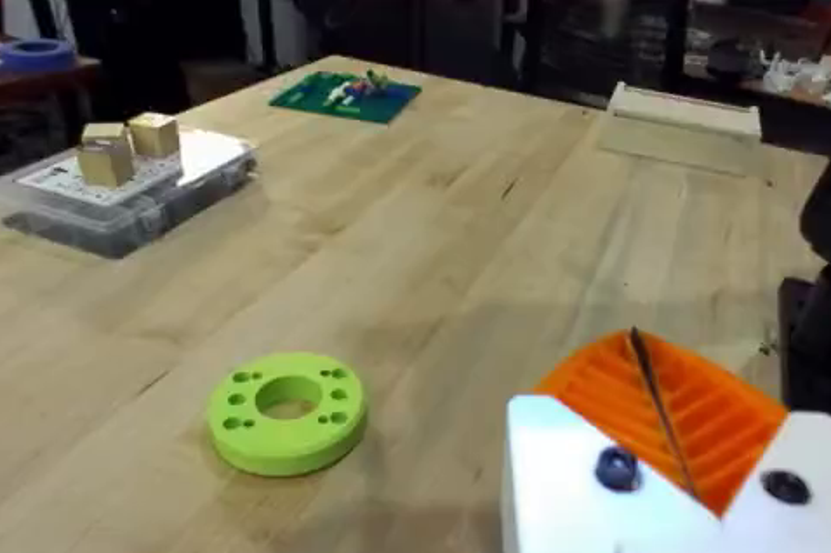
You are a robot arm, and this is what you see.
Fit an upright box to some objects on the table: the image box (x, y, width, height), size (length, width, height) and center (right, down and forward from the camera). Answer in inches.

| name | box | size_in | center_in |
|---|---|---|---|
| green plastic ring | [209, 353, 158, 123] | [3.3, 3.2, 0.8] | [-2.9, 3.3, 14.7] |

